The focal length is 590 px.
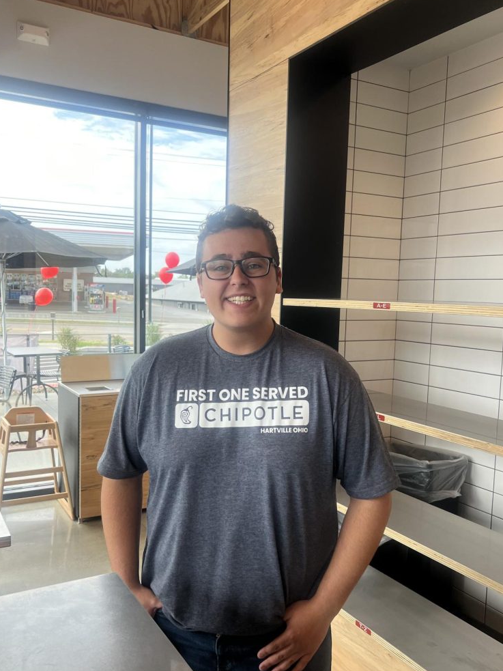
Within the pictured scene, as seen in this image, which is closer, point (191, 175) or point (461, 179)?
point (461, 179)

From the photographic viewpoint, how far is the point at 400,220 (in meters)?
2.90

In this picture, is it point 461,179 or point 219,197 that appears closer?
point 461,179

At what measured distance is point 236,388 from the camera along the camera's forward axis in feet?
4.26

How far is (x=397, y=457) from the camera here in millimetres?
2624

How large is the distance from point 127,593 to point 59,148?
412cm

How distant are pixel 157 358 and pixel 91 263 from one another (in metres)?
3.43

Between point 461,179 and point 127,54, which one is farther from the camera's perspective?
point 127,54

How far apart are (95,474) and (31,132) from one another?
8.20ft

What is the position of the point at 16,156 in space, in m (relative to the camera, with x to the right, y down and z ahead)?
(-1.70, -1.29, 4.25)

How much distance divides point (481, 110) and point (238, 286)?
186cm

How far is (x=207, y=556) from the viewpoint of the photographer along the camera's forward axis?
4.12 ft

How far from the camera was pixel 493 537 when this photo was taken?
84.1 inches

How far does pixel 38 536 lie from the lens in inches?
150

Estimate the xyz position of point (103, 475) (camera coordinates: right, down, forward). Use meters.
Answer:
(-0.36, 0.34, 1.41)

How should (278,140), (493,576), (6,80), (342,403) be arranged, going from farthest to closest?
1. (6,80)
2. (278,140)
3. (493,576)
4. (342,403)

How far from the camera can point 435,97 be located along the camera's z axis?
2.75 metres

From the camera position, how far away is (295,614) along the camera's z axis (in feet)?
4.14

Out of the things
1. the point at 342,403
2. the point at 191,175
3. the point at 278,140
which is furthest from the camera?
the point at 191,175

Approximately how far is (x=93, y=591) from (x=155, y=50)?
14.5 feet

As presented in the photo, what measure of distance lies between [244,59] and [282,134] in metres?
0.48

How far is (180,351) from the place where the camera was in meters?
1.36

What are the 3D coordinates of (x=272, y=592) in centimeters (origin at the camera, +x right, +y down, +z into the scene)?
(5, 55, 124)
